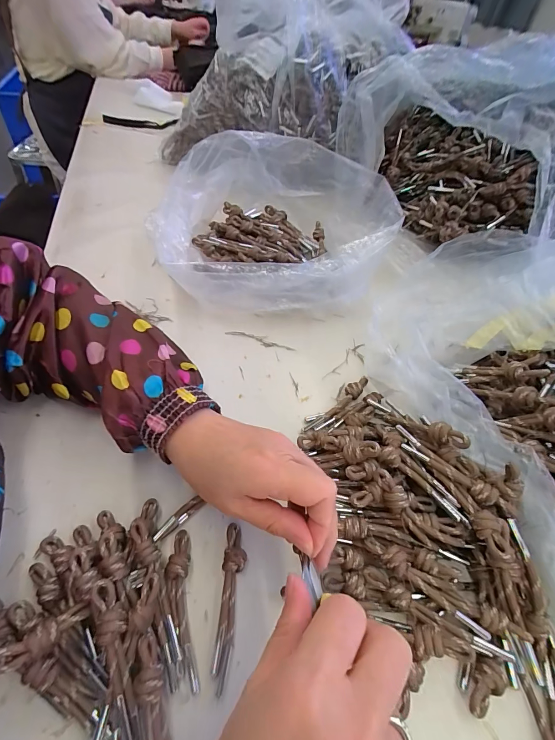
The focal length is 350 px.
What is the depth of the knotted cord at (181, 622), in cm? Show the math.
Opposite edges: (182, 529), (191, 694)
Actual size ≈ 10.9 cm
Size in the image = sqrt((191 - 182)^2 + (694 - 529)^2) = 165 px
Distance = focal length * actual size / size in the image = 350 * 10.9 / 165 = 23.1 cm
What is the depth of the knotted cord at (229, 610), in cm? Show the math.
Opposite edges: (239, 525), (217, 696)
Actual size ≈ 11.6 cm
Size in the image = sqrt((239 - 217)^2 + (696 - 525)^2) = 172 px
Distance = focal length * actual size / size in the image = 350 * 11.6 / 172 = 23.6 cm
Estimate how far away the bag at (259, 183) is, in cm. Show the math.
Opposite edges: (150, 217), (403, 217)
Actual size ≈ 31.6 cm
Size in the image = 403 - 150 = 253 px
Distance = focal length * actual size / size in the image = 350 * 31.6 / 253 = 43.7 cm
